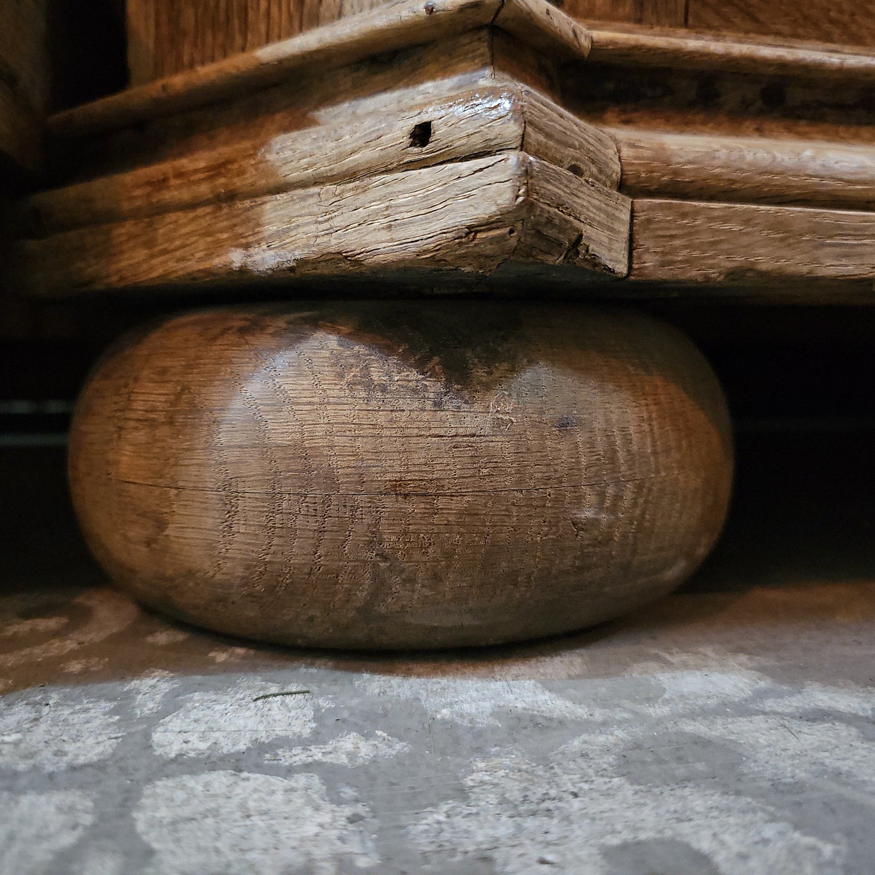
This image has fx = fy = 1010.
[request] Length of the wooden bun foot at (401,469) (longest side)?
[reply] 17.0 cm
[request] Checking: how far is the wooden bun foot at (401,469) from my camera right now?
[reply] 25.2 cm
